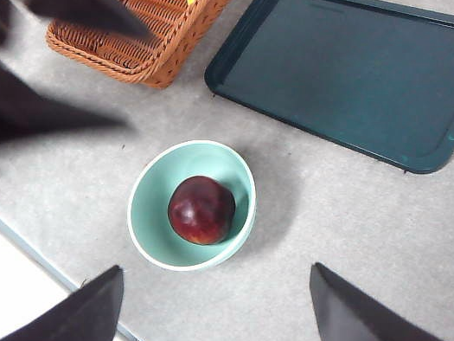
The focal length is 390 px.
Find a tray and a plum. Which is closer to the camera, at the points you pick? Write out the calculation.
Tray: at (355, 73), depth ≈ 39.0 cm
Plum: at (201, 209), depth ≈ 33.1 cm
Depths: 33.1 < 39.0
Closer to the camera: plum
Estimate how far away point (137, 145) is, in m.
0.454
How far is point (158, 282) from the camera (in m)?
0.381
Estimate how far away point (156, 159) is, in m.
0.375
